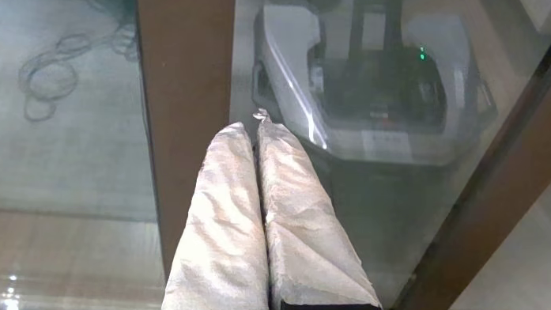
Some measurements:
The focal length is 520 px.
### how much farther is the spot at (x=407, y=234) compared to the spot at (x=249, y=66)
About 340 mm

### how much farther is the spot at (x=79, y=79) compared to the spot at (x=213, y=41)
About 131 mm

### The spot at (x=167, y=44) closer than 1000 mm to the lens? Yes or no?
Yes

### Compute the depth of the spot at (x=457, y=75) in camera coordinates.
About 597 mm

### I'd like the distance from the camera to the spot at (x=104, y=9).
About 514 mm

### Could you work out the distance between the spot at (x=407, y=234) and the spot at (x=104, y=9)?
About 579 mm

